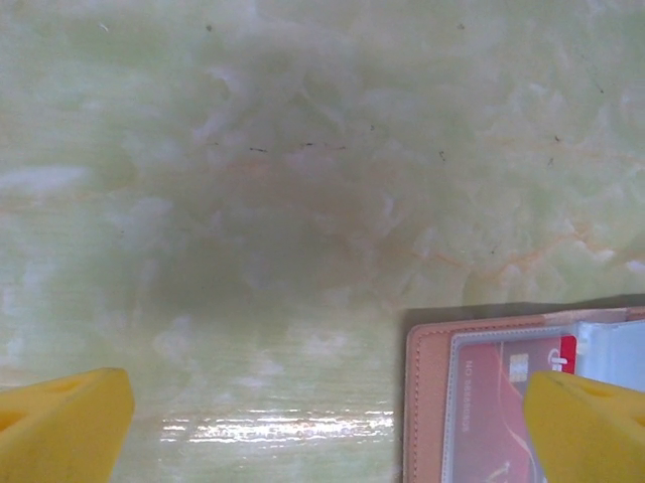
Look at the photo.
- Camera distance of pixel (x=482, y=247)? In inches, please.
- 6.0 in from the camera.
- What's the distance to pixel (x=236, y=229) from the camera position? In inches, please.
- Close to 5.1 in.
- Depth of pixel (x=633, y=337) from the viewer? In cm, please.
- Approximately 16.5 cm.
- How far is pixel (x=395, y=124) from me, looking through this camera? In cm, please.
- Somewhere near 14.1 cm.
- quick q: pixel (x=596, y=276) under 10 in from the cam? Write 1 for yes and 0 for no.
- 1
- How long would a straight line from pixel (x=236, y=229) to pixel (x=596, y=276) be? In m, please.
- That's roughly 0.152 m.
